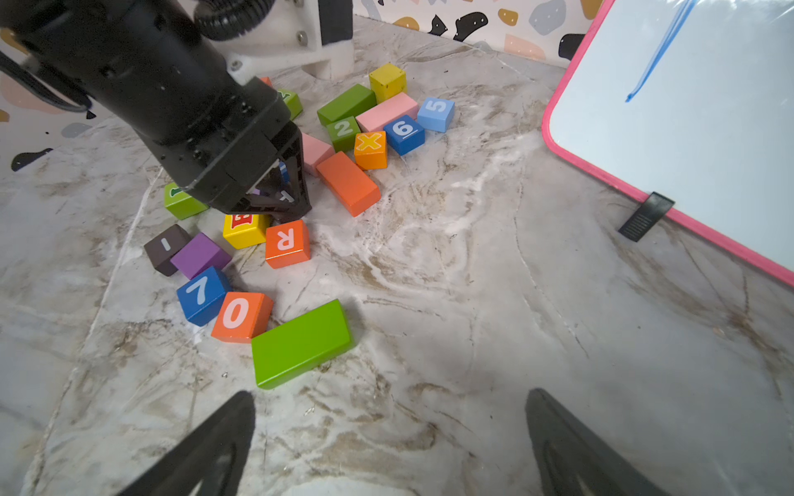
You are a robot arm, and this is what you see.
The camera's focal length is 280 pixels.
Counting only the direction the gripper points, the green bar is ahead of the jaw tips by 0.066m.
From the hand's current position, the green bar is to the left.
